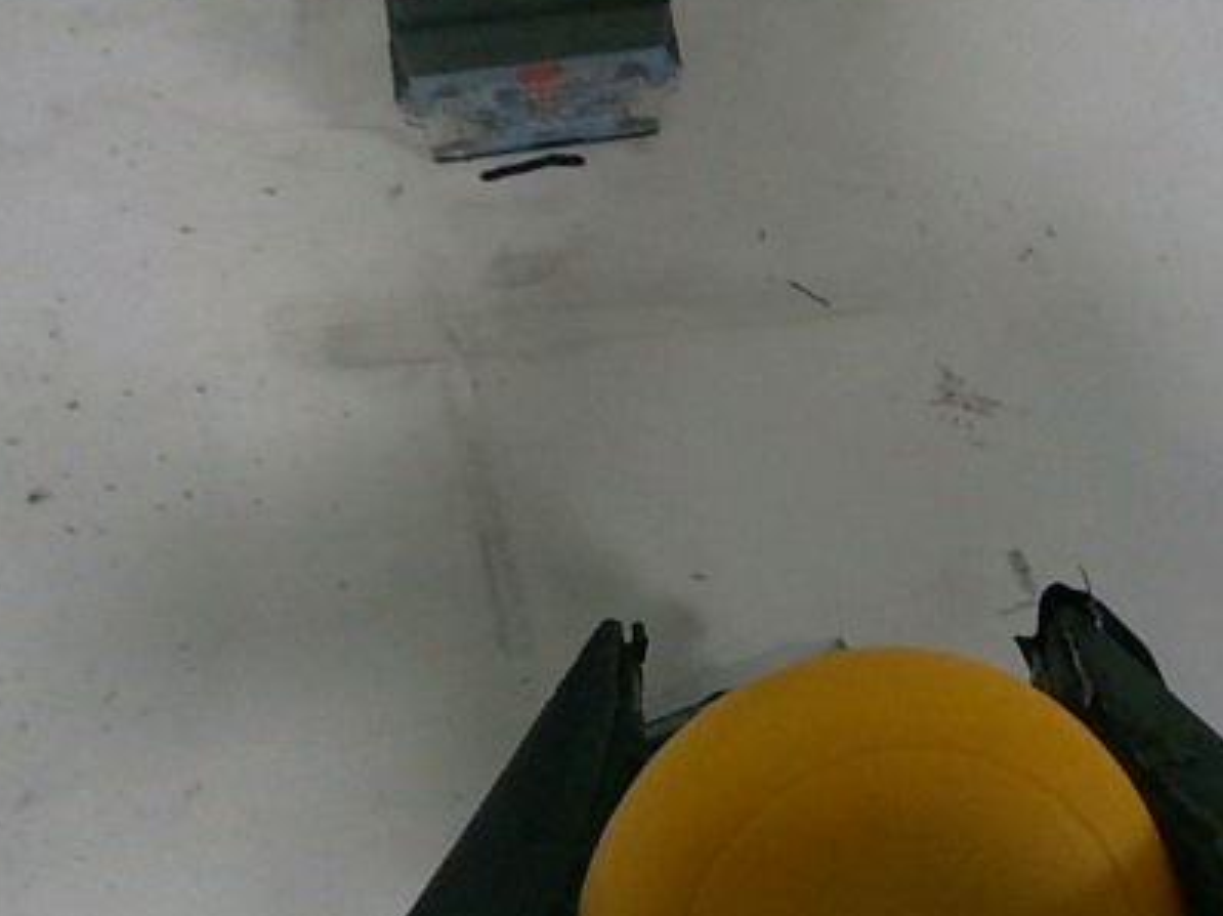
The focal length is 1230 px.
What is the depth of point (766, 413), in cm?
16.5
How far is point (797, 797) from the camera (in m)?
0.07
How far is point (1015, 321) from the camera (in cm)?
17.1
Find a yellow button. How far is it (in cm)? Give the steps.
Location: (883, 871)
Opposite edges: (591, 866), (1166, 866)
Size in pixels = 1166 - 591 = 575 px
Physical size ≈ 3.5 cm
Depth = focal length × physical size / size in pixels = 1230 × 3.5 / 575 = 7.5 cm
